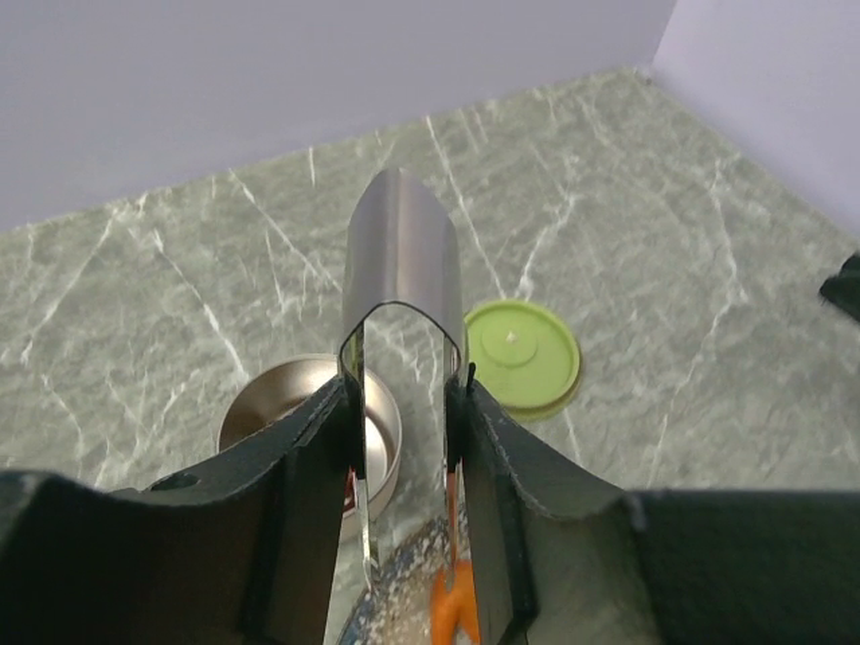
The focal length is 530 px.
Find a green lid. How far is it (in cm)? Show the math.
Location: (524, 352)
Edge pixels: (478, 307), (568, 401)
Size in the image = sqrt((568 - 478)^2 + (401 - 307)^2) = 130 px
Actual size: about 10.9 cm
Depth = focal length * actual size / size in the image = 530 * 10.9 / 130 = 44.4 cm
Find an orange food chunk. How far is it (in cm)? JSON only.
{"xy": [454, 608], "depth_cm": 31.7}
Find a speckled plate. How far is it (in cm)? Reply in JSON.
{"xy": [393, 614], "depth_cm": 32.1}
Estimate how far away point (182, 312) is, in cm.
45.1
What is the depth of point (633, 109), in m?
0.68
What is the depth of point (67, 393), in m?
0.40
